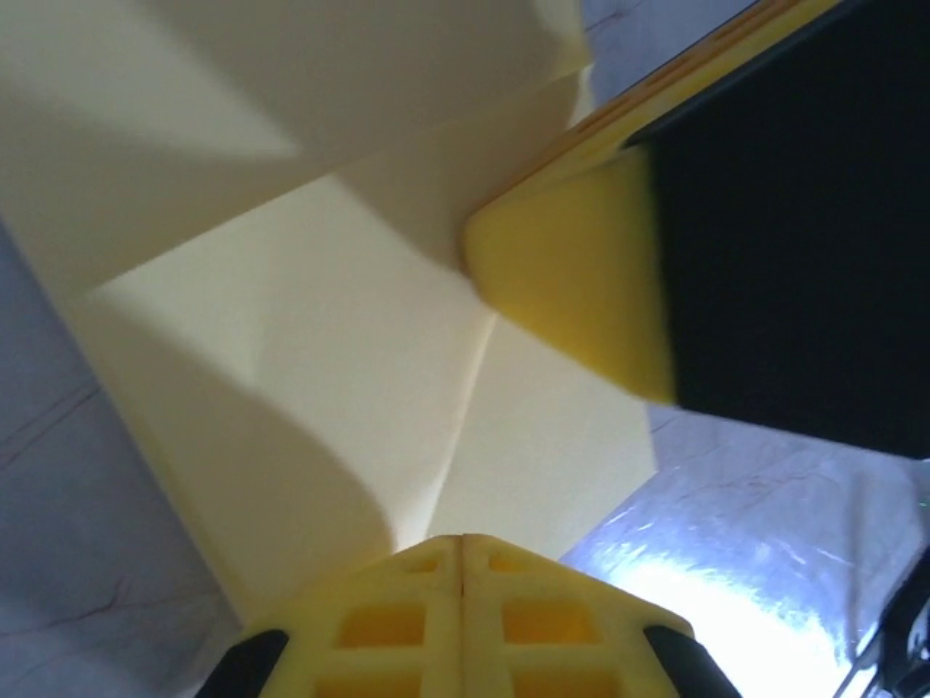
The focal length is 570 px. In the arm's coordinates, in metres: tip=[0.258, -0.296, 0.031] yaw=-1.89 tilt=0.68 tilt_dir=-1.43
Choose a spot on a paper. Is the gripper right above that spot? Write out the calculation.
Paper: pixel (334, 364)
Going straight down, the gripper lands at: (416, 534)
Error right in the image ≈ -0.015 m
Error up in the image ≈ 0.033 m
Image right, in the arm's axes = (cos(yaw), sin(yaw)) = (cos(-1.89), sin(-1.89)) = (-0.314, -0.949)
Image up, in the arm's axes = (-sin(yaw), cos(yaw)) = (0.949, -0.314)
Move = error right · image right + error up · image up = -0.015 · (-0.314, -0.949) + 0.033 · (0.949, -0.314) = (0.036, 0.004) m
New position = tip + move = (0.258, -0.296) + (0.036, 0.004) = (0.294, -0.292) m
Distance to move = √(0.036² + 0.004²) = 0.036 m
Lined up (within 0.02 m)? 0.036 ≥ 0.02, so no
